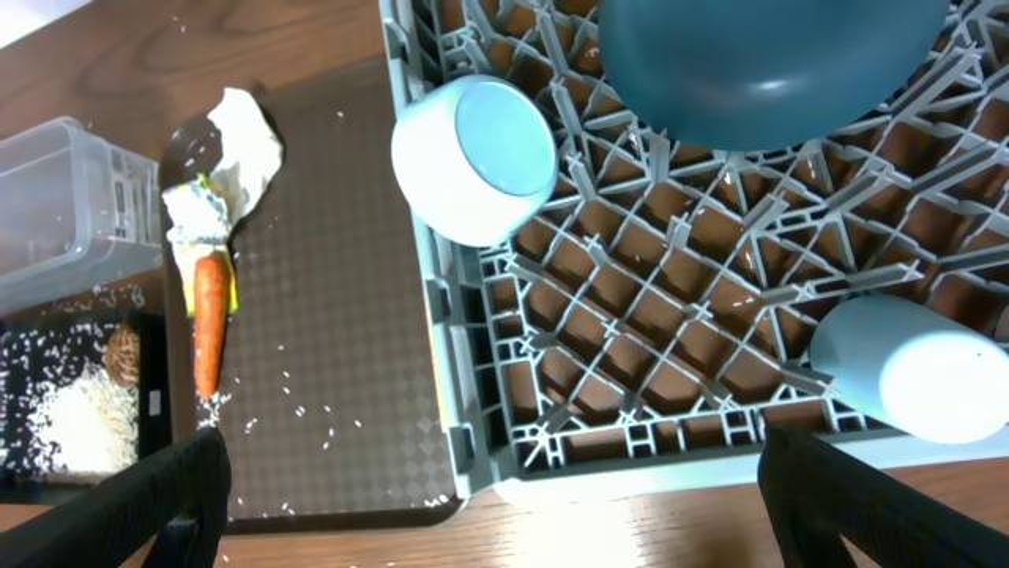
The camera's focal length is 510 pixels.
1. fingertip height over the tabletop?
I'd estimate 31.1 centimeters.
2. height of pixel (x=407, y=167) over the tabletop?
It's 11.7 centimeters up.
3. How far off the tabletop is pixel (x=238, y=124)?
Its height is 2.0 centimeters.
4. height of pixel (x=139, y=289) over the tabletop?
Its height is 0.0 centimeters.
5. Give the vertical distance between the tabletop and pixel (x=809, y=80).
Its height is 10.7 centimeters.
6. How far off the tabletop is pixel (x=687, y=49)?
Its height is 10.9 centimeters.
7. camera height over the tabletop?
The camera is at 40.5 centimeters.
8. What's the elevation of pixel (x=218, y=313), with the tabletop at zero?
It's 1.5 centimeters up.
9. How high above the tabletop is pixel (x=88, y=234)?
Its height is 9.1 centimeters.
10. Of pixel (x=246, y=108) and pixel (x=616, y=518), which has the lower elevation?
Pixel (x=616, y=518) is lower.
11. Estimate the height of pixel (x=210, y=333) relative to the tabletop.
It's 1.7 centimeters up.
